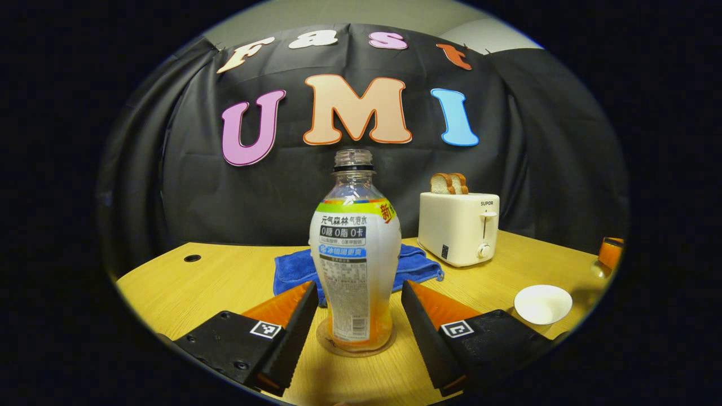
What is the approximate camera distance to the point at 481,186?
0.559m

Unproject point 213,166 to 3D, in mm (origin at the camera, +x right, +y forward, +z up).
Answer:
(-524, 468, 158)

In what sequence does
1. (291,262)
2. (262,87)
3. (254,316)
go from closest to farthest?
(254,316), (291,262), (262,87)

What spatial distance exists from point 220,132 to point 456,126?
87.8 centimetres

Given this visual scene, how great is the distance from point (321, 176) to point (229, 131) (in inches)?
16.22

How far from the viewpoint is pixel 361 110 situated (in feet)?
1.673

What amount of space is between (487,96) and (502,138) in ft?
0.782

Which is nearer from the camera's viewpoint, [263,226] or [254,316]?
[254,316]

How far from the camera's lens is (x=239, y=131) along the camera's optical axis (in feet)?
1.574

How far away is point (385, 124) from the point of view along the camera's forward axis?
528mm

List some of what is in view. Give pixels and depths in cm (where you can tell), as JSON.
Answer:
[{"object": "white teacup", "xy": [542, 304]}, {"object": "blue towel", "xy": [293, 270], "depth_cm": 27.0}, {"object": "white toaster", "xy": [458, 228], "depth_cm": 29.2}, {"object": "round coaster", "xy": [356, 354]}, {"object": "water bottle", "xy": [354, 265]}]

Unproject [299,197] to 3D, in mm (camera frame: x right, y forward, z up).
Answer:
(-190, 529, 28)

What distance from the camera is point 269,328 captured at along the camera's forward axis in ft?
0.201

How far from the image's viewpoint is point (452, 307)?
0.089 meters

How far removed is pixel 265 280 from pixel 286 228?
0.903ft

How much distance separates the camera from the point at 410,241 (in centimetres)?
53.0

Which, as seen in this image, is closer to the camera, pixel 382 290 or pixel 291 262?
pixel 382 290

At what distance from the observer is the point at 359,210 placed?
9.7cm
